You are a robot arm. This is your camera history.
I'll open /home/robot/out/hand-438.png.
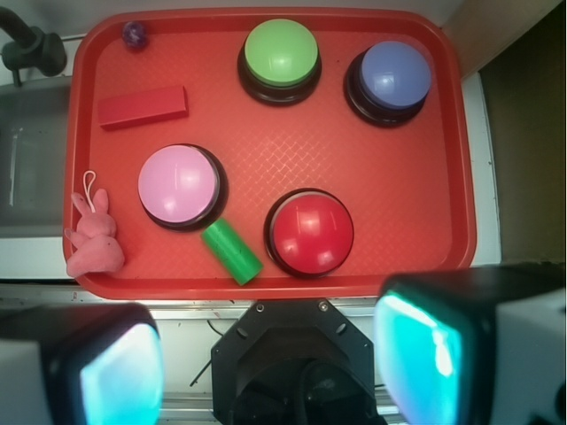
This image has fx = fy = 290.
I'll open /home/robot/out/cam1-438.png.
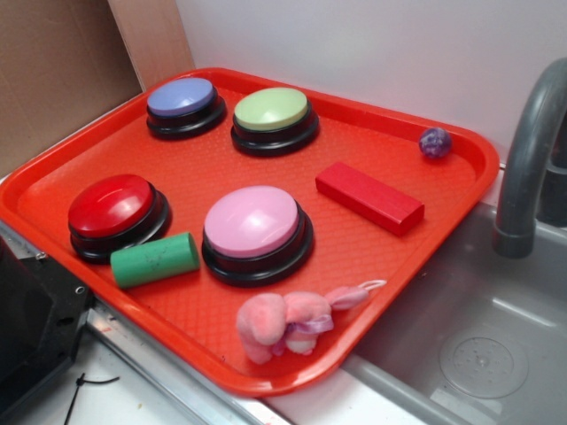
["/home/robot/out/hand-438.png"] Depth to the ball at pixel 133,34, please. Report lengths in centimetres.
28.5 cm
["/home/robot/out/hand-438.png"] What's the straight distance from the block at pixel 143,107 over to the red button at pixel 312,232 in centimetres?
20.6 cm
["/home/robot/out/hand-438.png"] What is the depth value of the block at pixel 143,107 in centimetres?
28.5 cm
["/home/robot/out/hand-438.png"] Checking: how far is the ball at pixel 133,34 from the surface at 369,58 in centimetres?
23.9 cm
